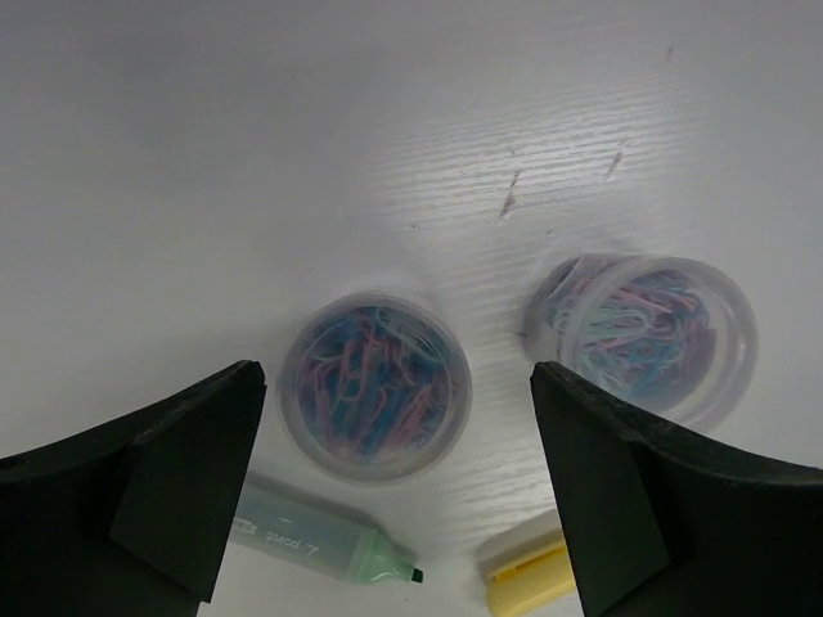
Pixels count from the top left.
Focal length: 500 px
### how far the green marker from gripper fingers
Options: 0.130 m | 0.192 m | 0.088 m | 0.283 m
0.088 m

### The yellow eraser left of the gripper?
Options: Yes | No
No

